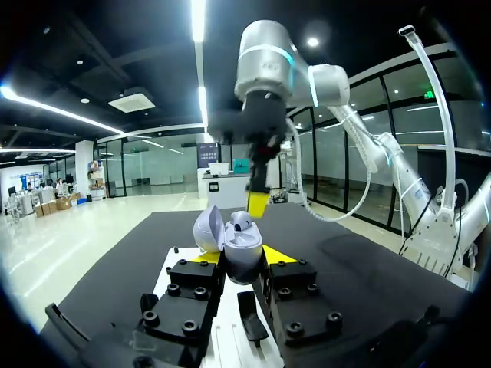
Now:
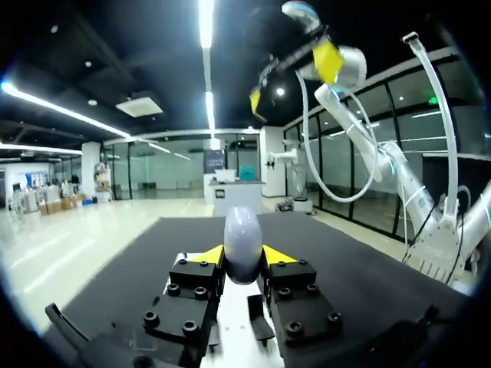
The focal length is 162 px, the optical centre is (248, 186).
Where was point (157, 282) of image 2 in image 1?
[147, 278]
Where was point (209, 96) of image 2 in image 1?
[201, 91]
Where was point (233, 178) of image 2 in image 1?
[227, 171]
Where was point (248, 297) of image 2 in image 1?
[238, 294]
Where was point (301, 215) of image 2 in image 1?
[296, 207]
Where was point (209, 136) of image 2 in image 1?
[202, 130]
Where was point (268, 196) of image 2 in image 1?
hidden
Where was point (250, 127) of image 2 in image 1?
hidden
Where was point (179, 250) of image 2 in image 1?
[171, 245]
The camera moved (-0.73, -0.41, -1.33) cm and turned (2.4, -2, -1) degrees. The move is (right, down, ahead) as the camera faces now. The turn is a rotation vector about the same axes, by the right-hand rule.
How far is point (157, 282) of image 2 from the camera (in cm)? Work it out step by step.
Same point in image 1: (147, 278)
Lens distortion: too large to triangulate
Depth ≈ 24.0 cm
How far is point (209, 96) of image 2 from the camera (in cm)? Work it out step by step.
Same point in image 1: (201, 91)
Lens distortion: too large to triangulate
Depth ≈ 264.6 cm
